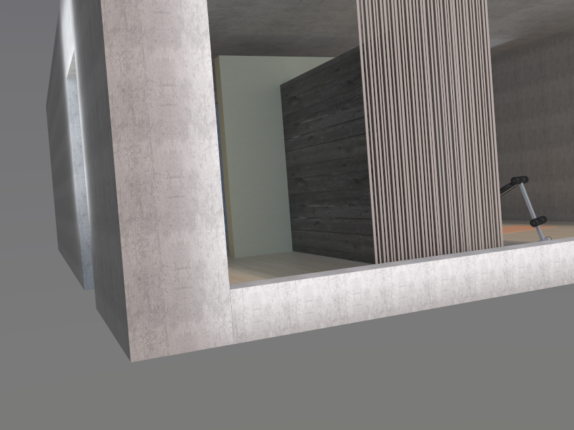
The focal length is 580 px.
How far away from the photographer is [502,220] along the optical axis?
9.93 m

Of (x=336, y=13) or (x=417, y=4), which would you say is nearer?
(x=417, y=4)

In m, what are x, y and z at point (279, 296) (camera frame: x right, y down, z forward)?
(-0.05, 0.47, 3.42)

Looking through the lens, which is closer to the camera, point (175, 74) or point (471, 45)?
point (175, 74)

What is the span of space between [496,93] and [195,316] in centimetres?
821

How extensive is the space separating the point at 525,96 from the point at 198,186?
301 inches

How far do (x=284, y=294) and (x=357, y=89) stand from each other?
299 cm

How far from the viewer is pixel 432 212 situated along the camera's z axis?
4.11 meters

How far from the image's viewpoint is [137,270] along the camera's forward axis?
121 inches

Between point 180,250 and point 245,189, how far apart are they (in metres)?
4.16

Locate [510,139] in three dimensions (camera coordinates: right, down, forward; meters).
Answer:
(3.67, -1.25, 9.70)

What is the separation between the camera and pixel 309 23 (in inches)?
274

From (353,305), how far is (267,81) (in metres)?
4.46

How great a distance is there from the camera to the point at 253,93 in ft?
24.0

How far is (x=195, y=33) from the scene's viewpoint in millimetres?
3192

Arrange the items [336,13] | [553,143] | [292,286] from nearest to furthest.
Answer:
[292,286] → [336,13] → [553,143]

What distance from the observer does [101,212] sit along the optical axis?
3.80 m

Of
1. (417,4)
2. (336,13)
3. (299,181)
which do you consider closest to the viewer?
(417,4)

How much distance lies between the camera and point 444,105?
415 cm

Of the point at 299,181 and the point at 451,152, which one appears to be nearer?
the point at 451,152

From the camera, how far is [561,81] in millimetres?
8707

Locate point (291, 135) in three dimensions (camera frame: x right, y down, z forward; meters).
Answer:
(0.05, -0.99, 7.30)

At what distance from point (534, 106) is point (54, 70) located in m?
7.07
